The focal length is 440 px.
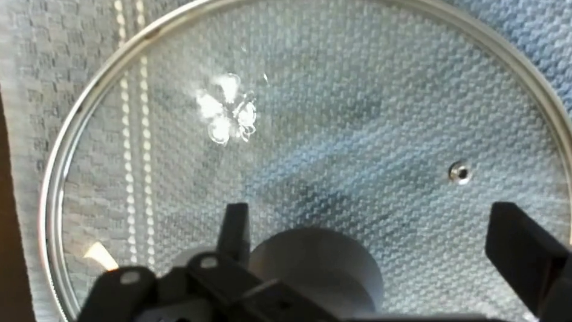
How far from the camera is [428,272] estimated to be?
220mm

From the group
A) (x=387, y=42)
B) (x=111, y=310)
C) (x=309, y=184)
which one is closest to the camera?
(x=111, y=310)

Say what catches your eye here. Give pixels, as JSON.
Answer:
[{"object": "dark knob", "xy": [321, 264]}]

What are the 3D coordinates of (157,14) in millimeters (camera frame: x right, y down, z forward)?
(-54, -62, 190)

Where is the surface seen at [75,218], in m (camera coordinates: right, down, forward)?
(-0.104, 0.028, 0.219)

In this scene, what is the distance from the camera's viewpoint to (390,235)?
21.5cm

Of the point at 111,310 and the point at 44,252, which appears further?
the point at 44,252

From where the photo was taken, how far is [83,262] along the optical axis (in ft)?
0.745

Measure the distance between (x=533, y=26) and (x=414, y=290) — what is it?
0.436 feet

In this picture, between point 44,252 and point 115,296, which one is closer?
point 115,296

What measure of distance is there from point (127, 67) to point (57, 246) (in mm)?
100

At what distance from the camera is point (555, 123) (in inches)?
7.67

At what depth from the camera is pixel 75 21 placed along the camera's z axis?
0.629 ft

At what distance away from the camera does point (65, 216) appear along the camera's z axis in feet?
0.718

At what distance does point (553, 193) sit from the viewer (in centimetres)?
20.5

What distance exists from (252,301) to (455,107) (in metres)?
0.142

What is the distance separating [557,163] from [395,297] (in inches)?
3.91

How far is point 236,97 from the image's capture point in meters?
0.198
